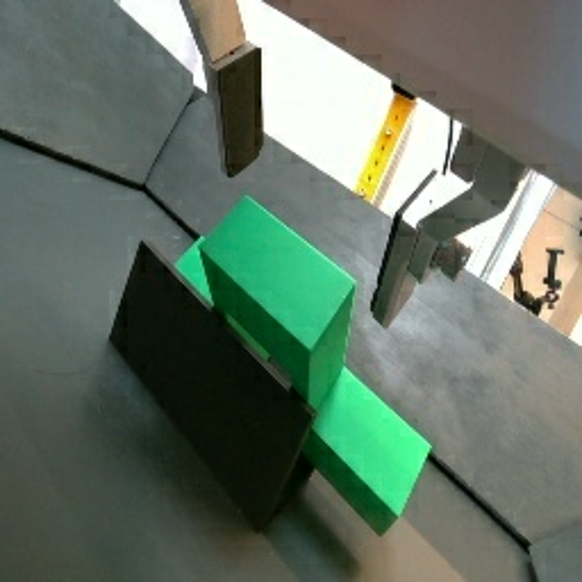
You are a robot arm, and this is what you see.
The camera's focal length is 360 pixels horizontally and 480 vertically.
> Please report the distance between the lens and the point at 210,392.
172 mm
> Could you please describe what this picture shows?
A robot gripper's two fingers hover over a dark grey surface where green blocks sit beside a dark, flat-faced rectangular object, with a bright workspace visible in the background.
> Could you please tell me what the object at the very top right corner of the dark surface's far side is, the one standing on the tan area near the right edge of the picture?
It is a small black device that looks like a stand or mount.
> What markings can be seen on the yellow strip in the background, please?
Small dark spots along its length.
